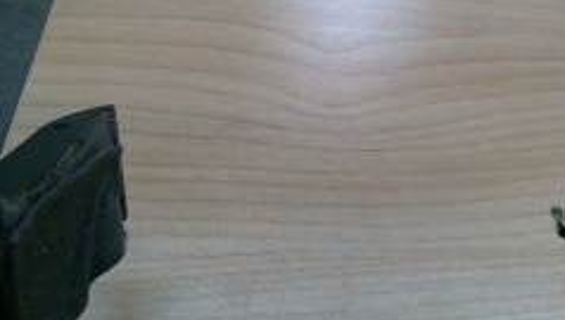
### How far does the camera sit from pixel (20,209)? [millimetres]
65 millimetres

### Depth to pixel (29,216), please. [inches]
2.6 inches

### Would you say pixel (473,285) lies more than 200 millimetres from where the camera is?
no

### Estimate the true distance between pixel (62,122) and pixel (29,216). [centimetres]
2.4 centimetres

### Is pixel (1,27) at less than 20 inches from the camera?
no

